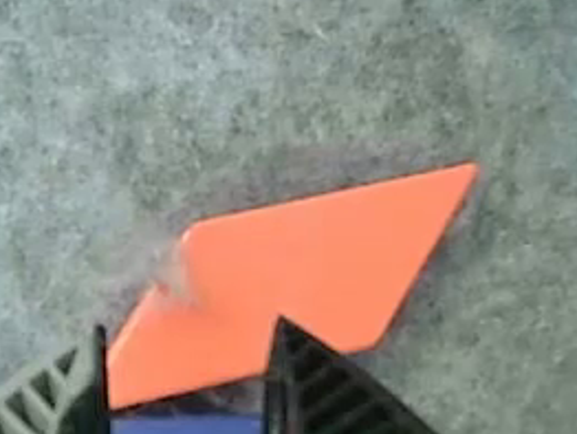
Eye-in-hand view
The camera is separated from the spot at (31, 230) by 15.8 cm.
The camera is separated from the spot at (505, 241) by 17.4 cm.
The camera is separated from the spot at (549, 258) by 17.5 cm.
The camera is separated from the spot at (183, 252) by 15.3 cm.
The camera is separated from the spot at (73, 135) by 16.1 cm.
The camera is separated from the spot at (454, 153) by 17.2 cm.
